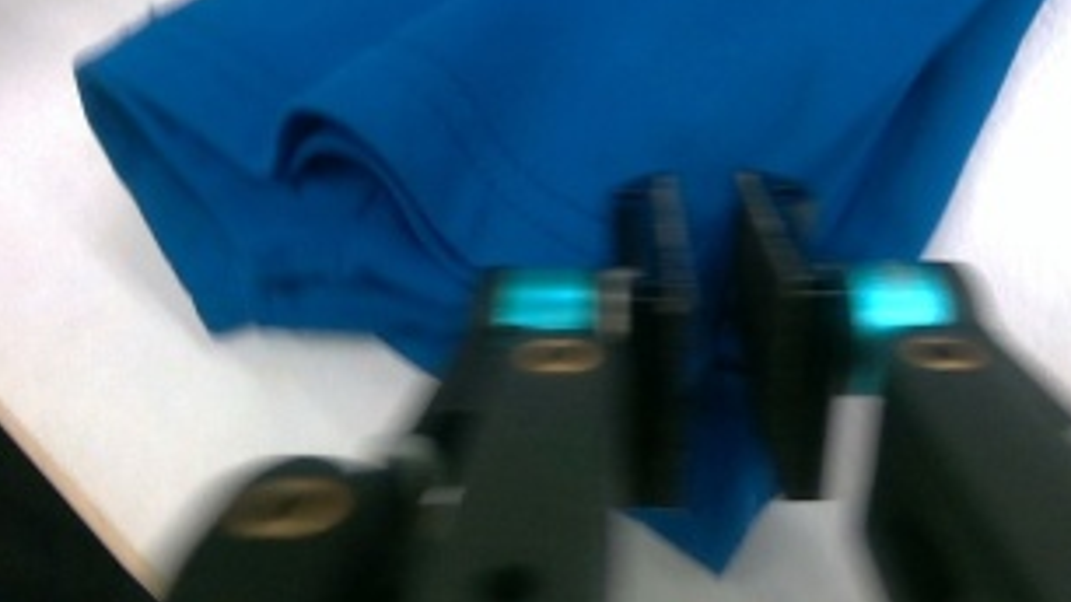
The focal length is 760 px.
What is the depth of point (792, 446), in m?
0.09
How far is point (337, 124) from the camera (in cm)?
12.2
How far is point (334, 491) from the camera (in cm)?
6.1
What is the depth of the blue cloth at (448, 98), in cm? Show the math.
Physical size ≈ 16.6 cm
Edge pixels: (85, 98), (992, 98)
Size in pixels = 992 − 85 = 907 px
Depth = focal length × physical size ÷ size in pixels = 760 × 16.6 ÷ 907 = 13.9 cm
